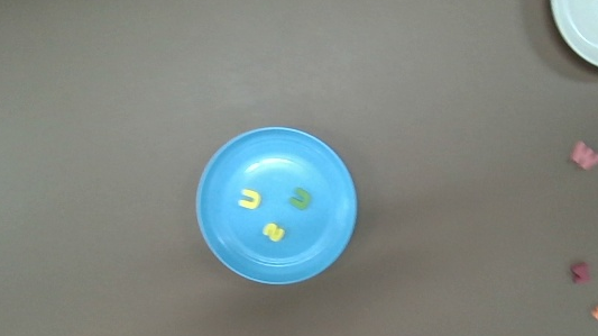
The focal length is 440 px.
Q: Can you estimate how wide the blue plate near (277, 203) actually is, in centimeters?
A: Looks like 19.8 centimeters.
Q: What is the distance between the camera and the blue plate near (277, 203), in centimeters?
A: I'd say 56.0 centimeters.
